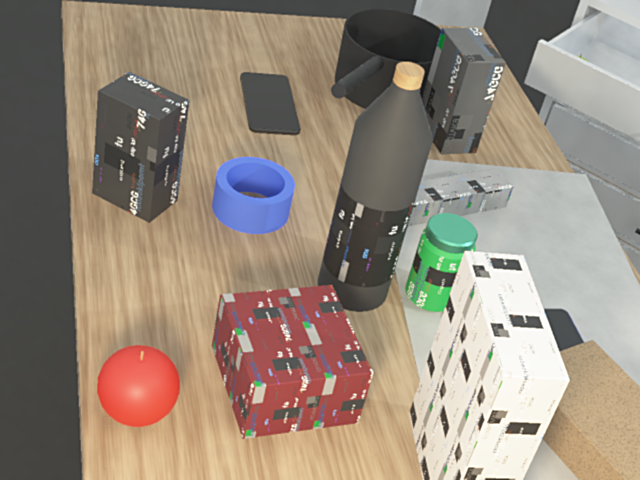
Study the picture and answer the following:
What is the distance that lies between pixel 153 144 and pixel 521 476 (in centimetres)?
58.0

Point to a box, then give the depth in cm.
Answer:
(461, 195), 144.0 cm

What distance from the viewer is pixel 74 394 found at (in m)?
1.894

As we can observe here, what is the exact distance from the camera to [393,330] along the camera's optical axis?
1.267 metres

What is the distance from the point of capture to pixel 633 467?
3.572 feet

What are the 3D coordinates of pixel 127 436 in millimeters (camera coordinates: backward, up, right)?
(-1074, -198, -194)

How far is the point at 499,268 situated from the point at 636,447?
0.883ft

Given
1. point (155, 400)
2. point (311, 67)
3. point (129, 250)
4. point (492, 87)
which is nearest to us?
point (155, 400)

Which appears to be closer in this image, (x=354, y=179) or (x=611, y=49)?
(x=354, y=179)

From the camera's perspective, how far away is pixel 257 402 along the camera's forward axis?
1.066m

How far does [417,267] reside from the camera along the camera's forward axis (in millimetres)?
1277

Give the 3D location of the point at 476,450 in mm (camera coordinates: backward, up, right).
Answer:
(-957, -189, 141)

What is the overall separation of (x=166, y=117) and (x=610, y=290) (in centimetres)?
61.8

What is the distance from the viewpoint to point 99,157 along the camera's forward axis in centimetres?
132.4

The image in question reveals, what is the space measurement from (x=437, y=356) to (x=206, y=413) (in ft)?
0.817

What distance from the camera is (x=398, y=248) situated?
1243 millimetres

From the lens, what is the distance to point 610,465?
108.8 cm

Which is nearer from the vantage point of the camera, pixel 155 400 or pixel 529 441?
pixel 529 441
